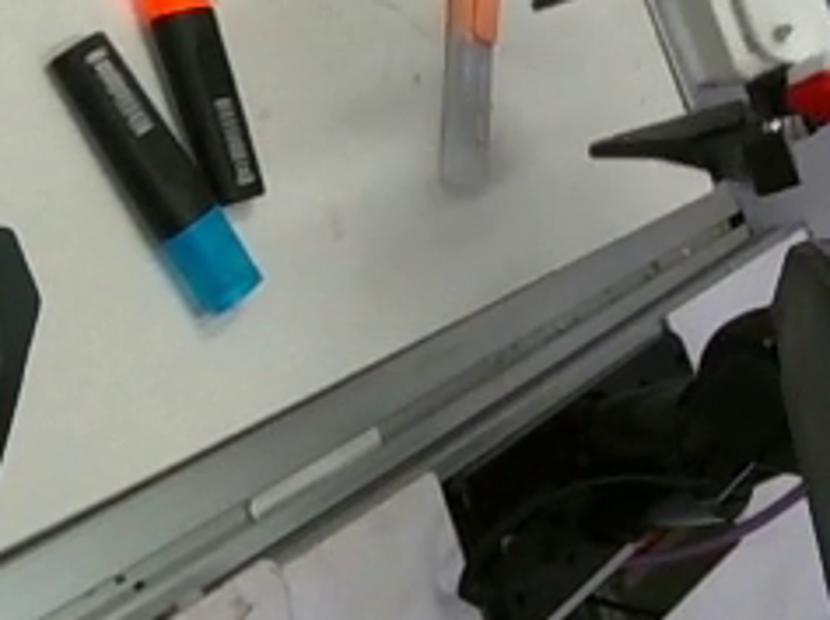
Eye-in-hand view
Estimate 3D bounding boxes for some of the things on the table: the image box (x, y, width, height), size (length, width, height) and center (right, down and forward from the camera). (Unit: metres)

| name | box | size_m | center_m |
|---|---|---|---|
| black highlighter blue cap | [161, 210, 102, 105] | [0.032, 0.020, 0.016] | [-0.073, -0.015, 0.489] |

